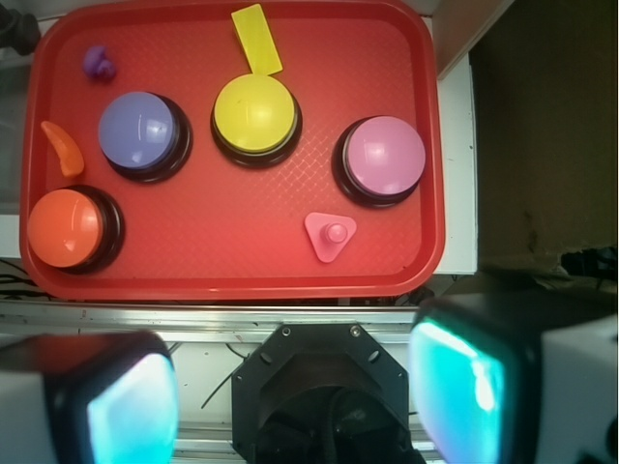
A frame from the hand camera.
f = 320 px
[request] Depth to pixel (42, 84), please. In cm, please. A rough figure will do.
[reply] 29
[request] distance camera pixel (393, 161)
In cm, please. A rough figure will do.
[reply] 27
[request] What's the z-distance of the purple button @ (142, 132) from the camera? In cm, please. A rough figure will do.
[reply] 26
